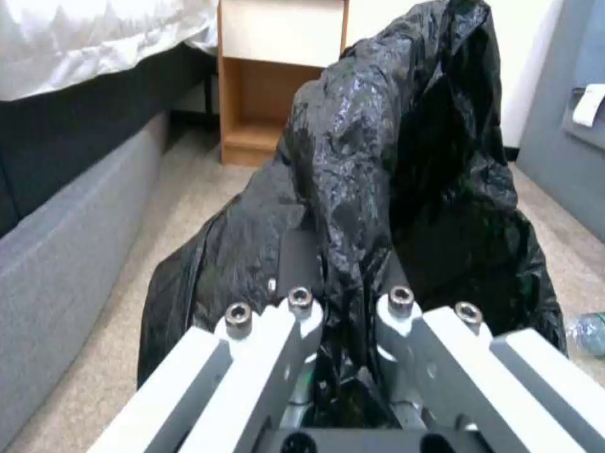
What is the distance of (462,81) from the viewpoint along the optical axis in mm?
165

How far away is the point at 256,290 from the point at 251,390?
0.054 metres

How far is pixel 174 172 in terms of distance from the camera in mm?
999

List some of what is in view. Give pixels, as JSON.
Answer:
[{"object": "trash bin", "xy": [391, 207]}]

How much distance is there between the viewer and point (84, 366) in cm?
47.3

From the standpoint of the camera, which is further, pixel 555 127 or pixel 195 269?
pixel 555 127

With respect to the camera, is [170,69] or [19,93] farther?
[170,69]

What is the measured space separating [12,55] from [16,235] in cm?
16.9

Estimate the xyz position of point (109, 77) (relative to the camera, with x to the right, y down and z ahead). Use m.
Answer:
(-0.348, -0.201, 0.552)

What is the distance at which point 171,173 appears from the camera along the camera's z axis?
3.247 ft

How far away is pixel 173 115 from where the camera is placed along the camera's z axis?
4.416ft

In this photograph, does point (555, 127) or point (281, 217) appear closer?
point (281, 217)

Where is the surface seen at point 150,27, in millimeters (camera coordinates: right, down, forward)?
(-290, -285, 585)

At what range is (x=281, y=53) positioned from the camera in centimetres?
94.2

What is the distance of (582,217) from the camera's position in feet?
3.187

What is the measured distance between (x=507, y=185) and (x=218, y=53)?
38.59 inches

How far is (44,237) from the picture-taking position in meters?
0.406

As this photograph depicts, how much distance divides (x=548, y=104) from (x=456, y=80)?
134.0 cm
